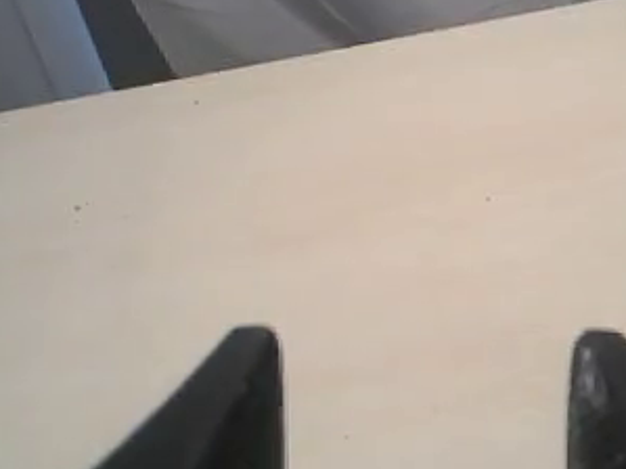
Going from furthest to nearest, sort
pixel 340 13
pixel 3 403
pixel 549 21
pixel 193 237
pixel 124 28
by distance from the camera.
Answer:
1. pixel 124 28
2. pixel 340 13
3. pixel 549 21
4. pixel 193 237
5. pixel 3 403

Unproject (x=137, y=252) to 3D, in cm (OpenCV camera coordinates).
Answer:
(-8.9, 0.8, 54.1)

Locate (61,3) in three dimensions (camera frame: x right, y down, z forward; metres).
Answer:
(-0.237, -0.220, 0.991)

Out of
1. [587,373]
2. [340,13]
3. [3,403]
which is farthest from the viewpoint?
[340,13]

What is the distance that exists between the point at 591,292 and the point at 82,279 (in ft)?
0.833

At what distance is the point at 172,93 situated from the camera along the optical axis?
0.708m

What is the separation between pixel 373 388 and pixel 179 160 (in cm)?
25.6

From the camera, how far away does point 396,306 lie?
0.448 meters

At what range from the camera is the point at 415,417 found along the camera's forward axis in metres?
0.390

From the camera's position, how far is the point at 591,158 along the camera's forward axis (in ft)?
1.660

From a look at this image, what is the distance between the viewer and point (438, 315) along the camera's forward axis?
1.426ft

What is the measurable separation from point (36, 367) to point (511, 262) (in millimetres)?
214

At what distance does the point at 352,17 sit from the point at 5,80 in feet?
1.229

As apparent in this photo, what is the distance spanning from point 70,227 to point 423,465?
28.6 cm

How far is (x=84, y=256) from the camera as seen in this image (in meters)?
0.550

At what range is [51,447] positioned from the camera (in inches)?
17.02

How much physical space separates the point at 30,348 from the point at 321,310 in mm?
136

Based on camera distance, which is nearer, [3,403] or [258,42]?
[3,403]

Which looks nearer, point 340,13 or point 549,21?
point 549,21

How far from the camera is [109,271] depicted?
0.532 meters

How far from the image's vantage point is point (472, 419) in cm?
38.1

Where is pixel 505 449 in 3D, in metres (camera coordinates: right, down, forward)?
(0.067, 0.074, 0.365)

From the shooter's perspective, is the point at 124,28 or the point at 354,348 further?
the point at 124,28
